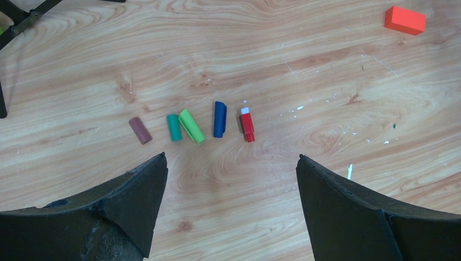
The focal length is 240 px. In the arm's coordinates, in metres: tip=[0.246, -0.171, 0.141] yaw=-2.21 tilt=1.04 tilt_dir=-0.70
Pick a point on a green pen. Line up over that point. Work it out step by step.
Green pen: pixel (186, 119)
Where the gripper would land: (220, 162)
Error right in the picture ≈ -0.040 m
Error up in the picture ≈ 0.047 m
Picture right, in the arm's axes = (cos(yaw), sin(yaw)) = (cos(-2.21), sin(-2.21)) = (-0.597, -0.803)
Picture up, in the arm's axes = (-sin(yaw), cos(yaw)) = (0.803, -0.597)
Move = error right × picture right + error up × picture up = -0.040 × (-0.597, -0.803) + 0.047 × (0.803, -0.597) = (0.062, 0.004) m
New position = tip + move = (0.246, -0.171) + (0.062, 0.004) = (0.308, -0.167) m
Length of the move = √(0.062² + 0.004²) = 0.062 m
Lined up to begin with (within 0.02 m)? 0.062 ≥ 0.02, so no
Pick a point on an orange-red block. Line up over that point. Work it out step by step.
Orange-red block: pixel (405, 21)
Where the gripper would land: (220, 162)
Error right in the picture ≈ 0.243 m
Error up in the picture ≈ 0.192 m
Picture right, in the arm's axes = (cos(yaw), sin(yaw)) = (cos(-2.21), sin(-2.21)) = (-0.597, -0.803)
Picture up, in the arm's axes = (-sin(yaw), cos(yaw)) = (0.803, -0.597)
Move = error right × picture right + error up × picture up = 0.243 × (-0.597, -0.803) + 0.192 × (0.803, -0.597) = (0.009, -0.310) m
New position = tip + move = (0.246, -0.171) + (0.009, -0.310) = (0.255, -0.481) m
Length of the move = √(0.009² + (-0.310)²) = 0.310 m
Lined up to begin with (within 0.02 m)? 0.310 ≥ 0.02, so no
